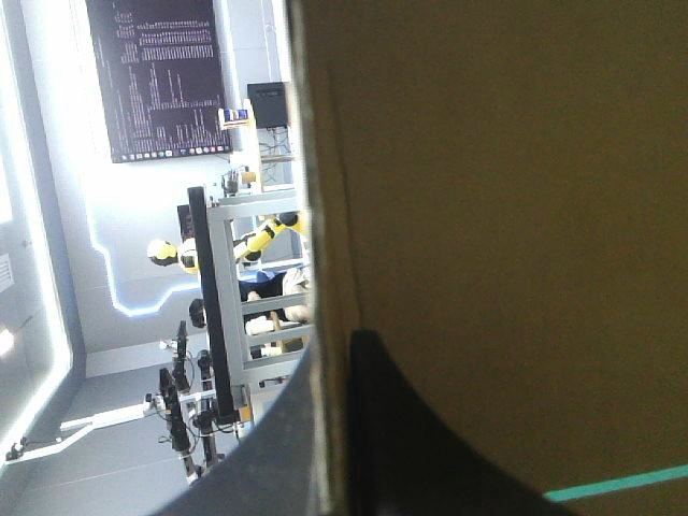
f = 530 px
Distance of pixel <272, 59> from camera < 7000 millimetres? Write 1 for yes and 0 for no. 1
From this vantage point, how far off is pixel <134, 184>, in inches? Around 185.5 inches.
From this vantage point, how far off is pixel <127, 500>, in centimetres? I'd estimate 352.0 centimetres.
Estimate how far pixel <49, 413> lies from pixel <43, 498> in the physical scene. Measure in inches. They're about 33.1 inches apart.
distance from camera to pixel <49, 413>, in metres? Its depth is about 4.223 metres.
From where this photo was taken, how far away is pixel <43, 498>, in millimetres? Around 3521 millimetres.
